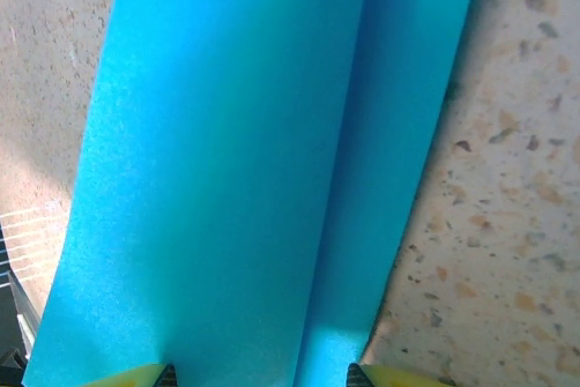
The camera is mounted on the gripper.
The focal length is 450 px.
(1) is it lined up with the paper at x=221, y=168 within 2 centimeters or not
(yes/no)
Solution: No
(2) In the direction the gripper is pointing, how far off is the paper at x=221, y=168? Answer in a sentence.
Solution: The paper at x=221, y=168 lies ahead of the gripper tips, along the gripper axis, by 1.1 centimeters.
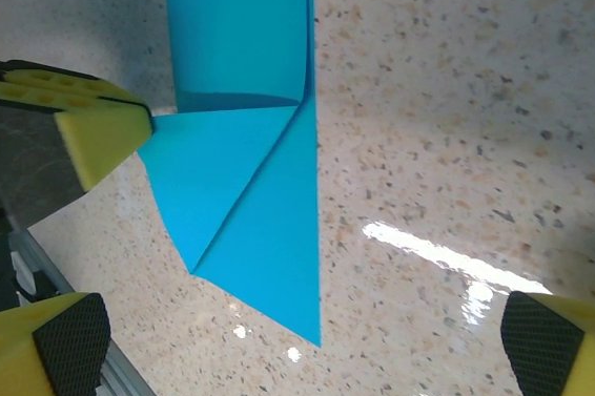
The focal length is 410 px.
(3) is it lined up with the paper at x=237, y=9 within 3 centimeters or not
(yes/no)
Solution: No
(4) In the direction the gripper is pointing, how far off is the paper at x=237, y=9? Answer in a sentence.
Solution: The paper at x=237, y=9 lies ahead of the gripper tips, along the gripper axis, by 10.7 centimeters.
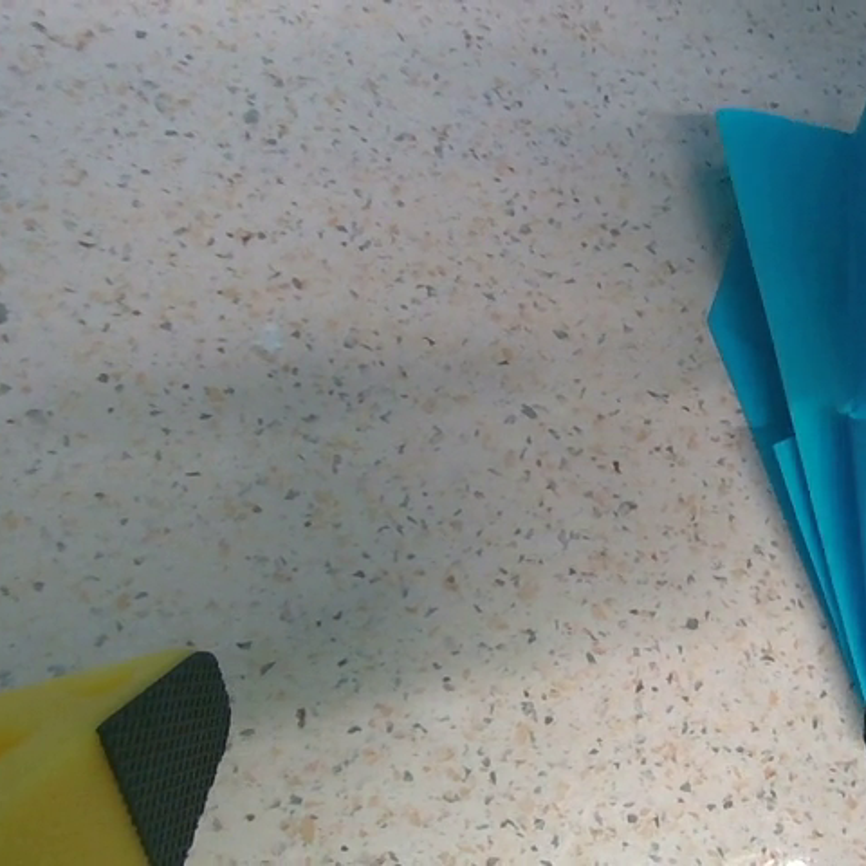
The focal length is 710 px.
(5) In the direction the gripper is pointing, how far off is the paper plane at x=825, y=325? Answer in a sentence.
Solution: The paper plane at x=825, y=325 lies ahead of the gripper tips, along the gripper axis, by 15.1 centimeters.
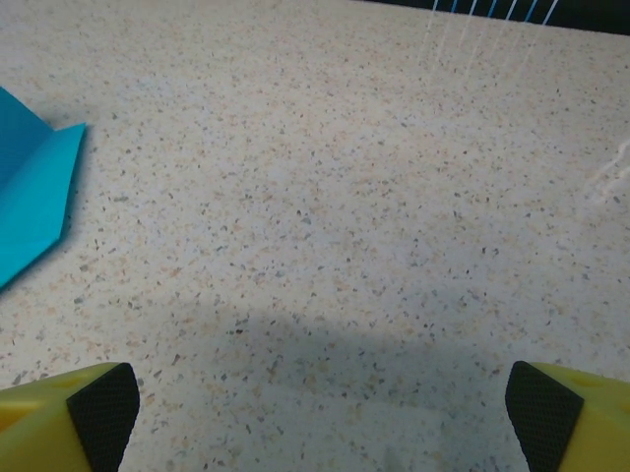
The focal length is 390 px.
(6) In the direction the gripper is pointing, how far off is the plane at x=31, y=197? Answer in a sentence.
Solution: The plane at x=31, y=197 lies ahead of the gripper tips, along the gripper axis, by 11.7 centimeters.
